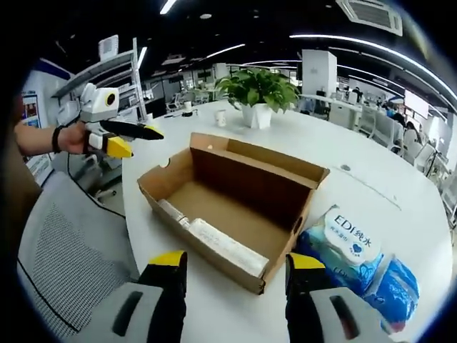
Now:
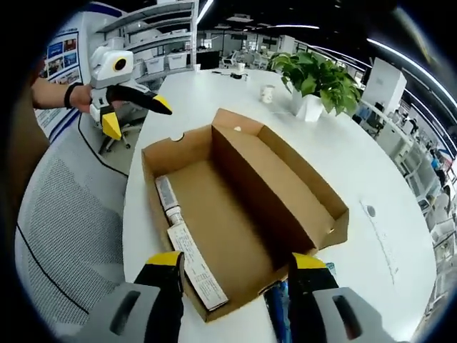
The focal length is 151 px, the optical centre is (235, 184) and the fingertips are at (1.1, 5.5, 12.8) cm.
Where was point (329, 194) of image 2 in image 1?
[305, 166]
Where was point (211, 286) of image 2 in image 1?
[249, 255]
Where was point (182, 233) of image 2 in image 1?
[202, 225]
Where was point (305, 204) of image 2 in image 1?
[288, 175]
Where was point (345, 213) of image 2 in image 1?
[323, 172]
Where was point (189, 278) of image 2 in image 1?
[225, 257]
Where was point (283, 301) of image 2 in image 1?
[313, 248]
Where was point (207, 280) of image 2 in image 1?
[242, 251]
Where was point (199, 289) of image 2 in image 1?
[238, 262]
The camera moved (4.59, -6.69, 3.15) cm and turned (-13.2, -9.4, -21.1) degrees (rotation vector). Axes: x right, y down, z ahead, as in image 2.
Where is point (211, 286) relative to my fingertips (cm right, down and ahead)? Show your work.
In image 1: (249, 255)
Lens distortion: too large to triangulate
Depth ≈ 14.2 cm
Right of the camera ≈ -2.8 cm
Down from the camera ≈ 11.6 cm
Offset = (right, down, depth) - fingertips = (-2.8, 11.6, 14.2) - (1.1, 5.5, 12.8) = (-3.9, 6.1, 1.4) cm
Between the fingers? no
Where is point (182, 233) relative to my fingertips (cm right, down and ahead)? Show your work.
In image 1: (202, 225)
Lens distortion: small
With the camera's turn undone = (202, 225) rotated by (13.2, 9.4, 21.1) degrees = (222, 180)
Parallax in y = 180 - 233 = -53 px
Pixels from centre = 180 - 184 = -4 px
Depth = (focal length · move down - pixels from centre · move ahead) / parallax = (151 · (-6.69) - (-4) · 3.15) / (-53) = (-1010.19 - (-12.6)) / (-53) = -997.59 / (-53) = 18.8 cm
Right of the camera ≈ -7.2 cm
Down from the camera ≈ 6.6 cm
Offset = (right, down, depth) - fingertips = (-7.2, 6.6, 18.8) - (1.1, 5.5, 12.8) = (-8.3, 1.1, 6.0) cm
Between the fingers? no
